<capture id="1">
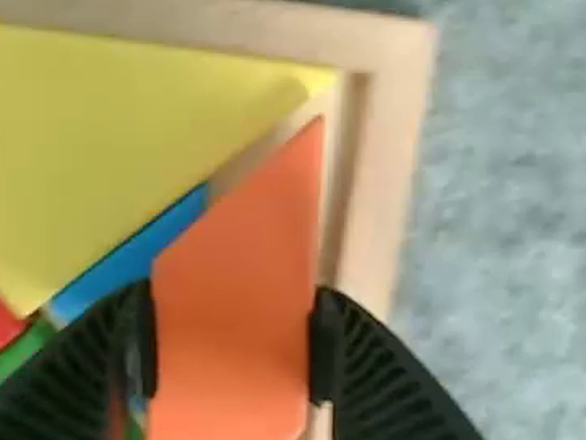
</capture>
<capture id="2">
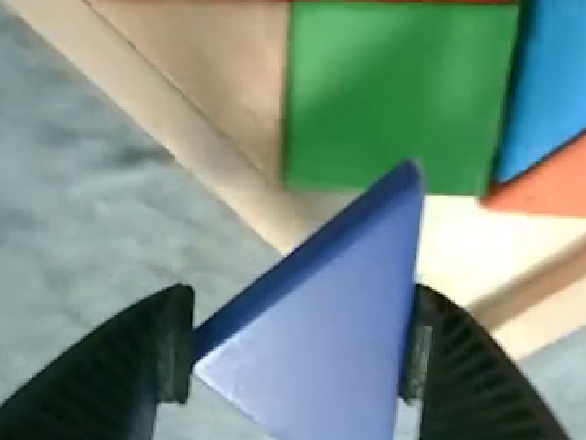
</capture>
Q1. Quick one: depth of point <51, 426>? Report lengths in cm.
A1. Roughly 9.0 centimetres.

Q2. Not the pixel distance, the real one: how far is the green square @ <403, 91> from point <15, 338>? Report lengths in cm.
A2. Approximately 10.6 centimetres.

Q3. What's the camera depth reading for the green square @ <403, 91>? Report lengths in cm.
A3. It's roughly 12.3 centimetres from the lens.

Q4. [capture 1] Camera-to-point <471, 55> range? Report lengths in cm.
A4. Approximately 13.0 centimetres.

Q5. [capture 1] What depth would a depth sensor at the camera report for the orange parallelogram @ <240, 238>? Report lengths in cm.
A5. It's 11.6 centimetres away.

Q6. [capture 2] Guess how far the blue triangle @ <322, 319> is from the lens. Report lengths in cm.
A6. Close to 11.1 centimetres.

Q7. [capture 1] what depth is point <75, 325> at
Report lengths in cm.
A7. I'd say 10.5 centimetres.

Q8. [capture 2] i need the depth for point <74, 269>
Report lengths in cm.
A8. 15.7 centimetres or so.

